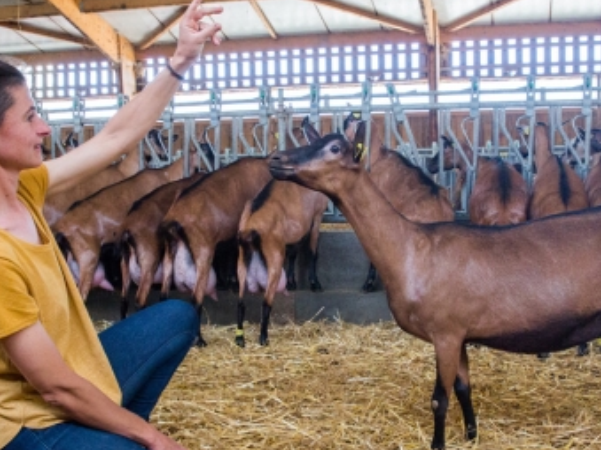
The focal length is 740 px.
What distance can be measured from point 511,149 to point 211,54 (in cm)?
1153

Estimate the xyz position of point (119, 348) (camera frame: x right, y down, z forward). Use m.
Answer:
(-0.71, 0.49, 2.95)

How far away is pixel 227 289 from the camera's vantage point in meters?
7.67

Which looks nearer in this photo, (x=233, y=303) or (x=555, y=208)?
(x=555, y=208)

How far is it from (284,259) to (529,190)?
272cm

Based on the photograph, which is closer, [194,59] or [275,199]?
[194,59]

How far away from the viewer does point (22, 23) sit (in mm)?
18071

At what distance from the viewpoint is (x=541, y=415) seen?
3.96 m

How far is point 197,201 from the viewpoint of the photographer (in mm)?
6951

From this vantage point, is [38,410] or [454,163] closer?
[38,410]

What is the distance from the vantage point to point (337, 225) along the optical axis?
916 cm

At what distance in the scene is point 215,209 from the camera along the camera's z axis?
276 inches

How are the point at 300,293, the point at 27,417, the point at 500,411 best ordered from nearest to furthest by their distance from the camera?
the point at 27,417 → the point at 500,411 → the point at 300,293

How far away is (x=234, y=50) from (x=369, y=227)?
49.5 feet

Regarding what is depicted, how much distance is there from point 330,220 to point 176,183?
2278mm

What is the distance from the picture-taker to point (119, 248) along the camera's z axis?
7.30m

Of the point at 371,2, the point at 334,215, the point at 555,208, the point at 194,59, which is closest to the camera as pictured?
the point at 194,59

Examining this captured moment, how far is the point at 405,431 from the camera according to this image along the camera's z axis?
370 centimetres

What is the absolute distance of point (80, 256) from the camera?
7.32 metres

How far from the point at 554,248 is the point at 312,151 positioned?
4.20 feet

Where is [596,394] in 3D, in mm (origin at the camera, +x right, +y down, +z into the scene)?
(1817, 1039, 4395)

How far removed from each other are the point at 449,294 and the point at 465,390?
489mm

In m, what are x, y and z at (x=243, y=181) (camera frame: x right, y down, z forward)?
(-0.55, -0.42, 7.40)
